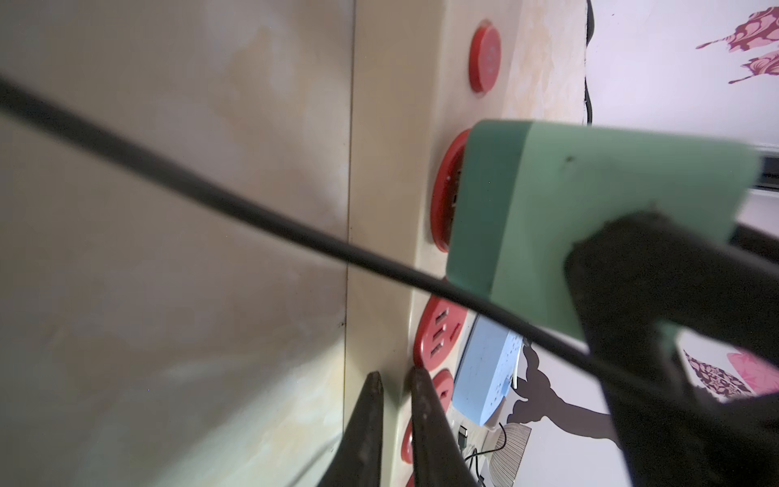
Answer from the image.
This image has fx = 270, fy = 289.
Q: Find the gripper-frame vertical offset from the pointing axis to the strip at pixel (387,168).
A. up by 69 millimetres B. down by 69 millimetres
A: A
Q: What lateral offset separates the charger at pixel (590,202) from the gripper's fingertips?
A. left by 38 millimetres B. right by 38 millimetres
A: B
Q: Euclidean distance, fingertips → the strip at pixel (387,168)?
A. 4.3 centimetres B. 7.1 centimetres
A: B
